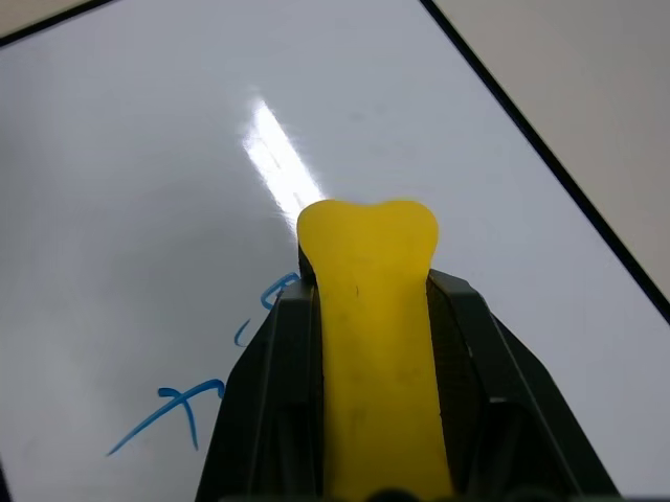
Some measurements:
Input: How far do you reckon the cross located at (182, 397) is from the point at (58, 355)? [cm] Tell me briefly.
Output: Close to 4 centimeters.
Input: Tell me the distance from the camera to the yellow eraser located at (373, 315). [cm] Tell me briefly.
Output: I'd say 9 centimeters.
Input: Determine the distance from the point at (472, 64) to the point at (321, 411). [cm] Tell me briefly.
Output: Around 14 centimeters.
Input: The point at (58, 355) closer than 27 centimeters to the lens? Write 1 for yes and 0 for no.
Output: 1
